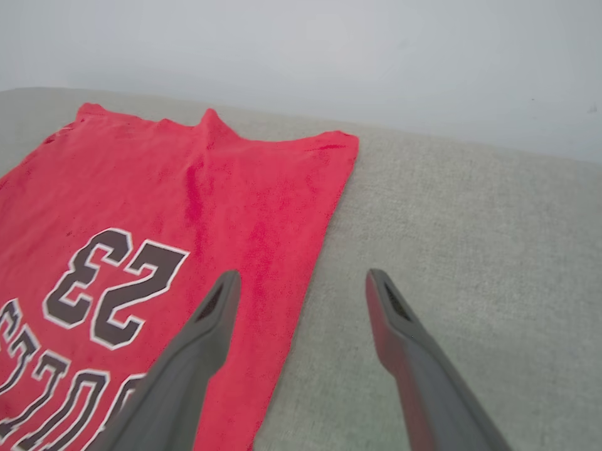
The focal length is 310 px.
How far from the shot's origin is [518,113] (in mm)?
394

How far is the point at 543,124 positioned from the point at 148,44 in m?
0.569

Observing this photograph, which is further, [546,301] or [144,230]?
[144,230]

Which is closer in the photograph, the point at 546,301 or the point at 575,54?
the point at 546,301

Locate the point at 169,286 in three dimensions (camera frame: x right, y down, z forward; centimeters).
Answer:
(-9.5, 4.4, 22.1)

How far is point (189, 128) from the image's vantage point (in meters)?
0.327

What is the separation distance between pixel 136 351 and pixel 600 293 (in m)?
0.301

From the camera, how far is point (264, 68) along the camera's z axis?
0.465 meters

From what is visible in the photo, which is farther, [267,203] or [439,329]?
[267,203]

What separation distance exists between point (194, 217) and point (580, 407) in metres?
0.279

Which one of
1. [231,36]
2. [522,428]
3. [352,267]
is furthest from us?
[231,36]

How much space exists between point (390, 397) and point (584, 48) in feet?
1.306

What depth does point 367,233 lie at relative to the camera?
232 millimetres

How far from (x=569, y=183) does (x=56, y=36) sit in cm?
75.5

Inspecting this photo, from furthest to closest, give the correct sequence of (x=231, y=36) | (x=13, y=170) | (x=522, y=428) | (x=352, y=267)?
(x=231, y=36), (x=13, y=170), (x=352, y=267), (x=522, y=428)

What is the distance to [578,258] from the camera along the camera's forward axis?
0.669ft

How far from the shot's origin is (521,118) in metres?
0.397

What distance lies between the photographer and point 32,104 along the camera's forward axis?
461 mm

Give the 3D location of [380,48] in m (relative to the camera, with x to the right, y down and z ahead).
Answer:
(0.096, -0.215, 0.393)

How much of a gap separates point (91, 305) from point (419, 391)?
0.237 m

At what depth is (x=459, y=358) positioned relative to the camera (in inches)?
6.93

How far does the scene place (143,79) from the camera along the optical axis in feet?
1.810

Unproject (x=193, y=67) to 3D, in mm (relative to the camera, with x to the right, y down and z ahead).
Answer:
(-169, -247, 502)
